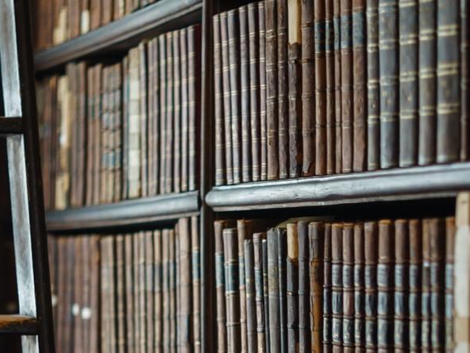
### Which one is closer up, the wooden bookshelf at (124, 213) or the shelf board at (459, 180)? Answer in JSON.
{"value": "shelf board"}

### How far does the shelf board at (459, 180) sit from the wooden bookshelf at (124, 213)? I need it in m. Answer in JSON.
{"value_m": 0.78}

